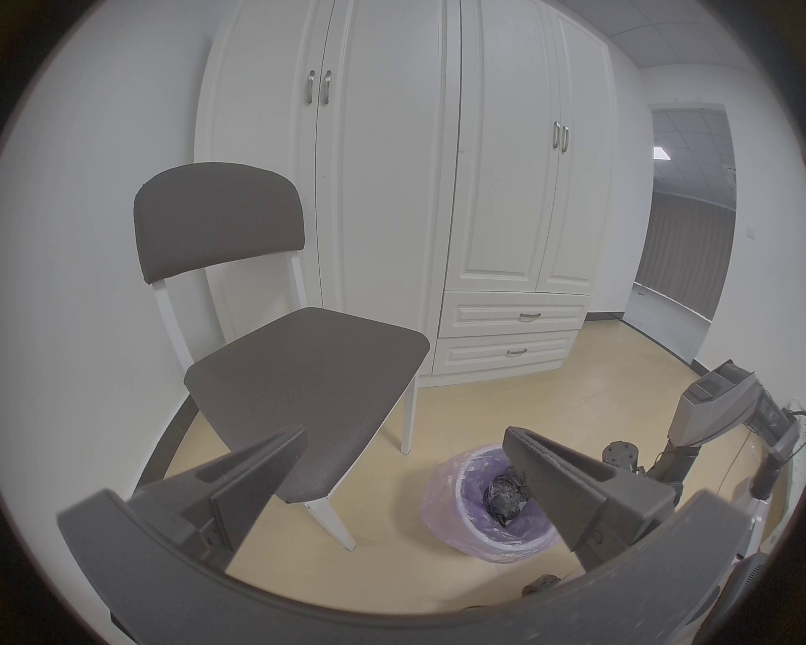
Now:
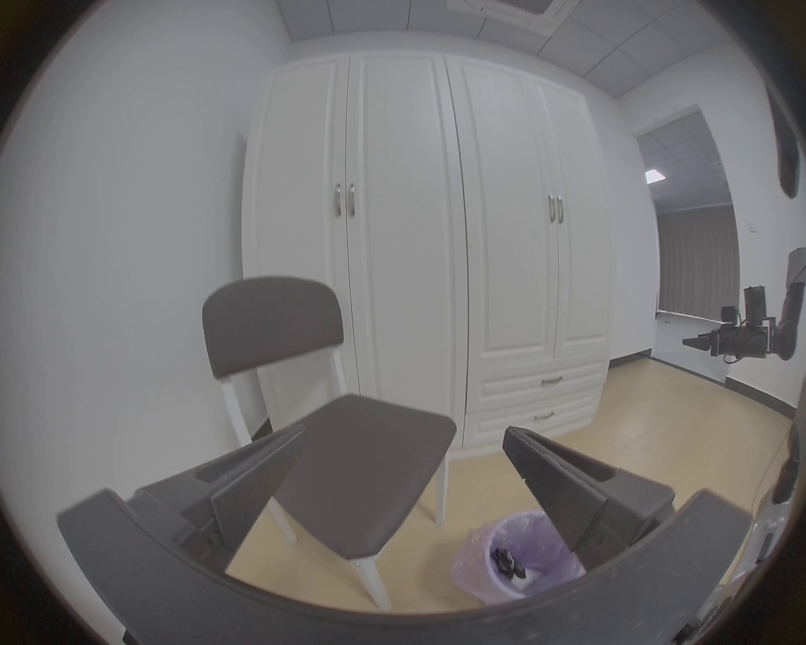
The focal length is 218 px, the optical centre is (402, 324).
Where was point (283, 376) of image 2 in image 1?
[239, 291]
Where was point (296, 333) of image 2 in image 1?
[247, 229]
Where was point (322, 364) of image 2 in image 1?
[280, 274]
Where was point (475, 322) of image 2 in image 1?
[457, 238]
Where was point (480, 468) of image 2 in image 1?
[448, 397]
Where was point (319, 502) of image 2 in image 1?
[260, 426]
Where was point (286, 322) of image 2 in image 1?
[234, 215]
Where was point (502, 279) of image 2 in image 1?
[493, 195]
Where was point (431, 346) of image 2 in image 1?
[406, 259]
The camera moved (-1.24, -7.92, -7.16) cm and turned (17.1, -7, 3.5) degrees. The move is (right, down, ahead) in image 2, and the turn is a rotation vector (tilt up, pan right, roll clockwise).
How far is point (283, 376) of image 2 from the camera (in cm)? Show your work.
Same point in image 1: (239, 291)
Lens distortion: too large to triangulate
Estimated depth ≈ 73.5 cm
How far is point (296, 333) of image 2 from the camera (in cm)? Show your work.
Same point in image 1: (247, 229)
Lens distortion: too large to triangulate
Estimated depth ≈ 52.2 cm
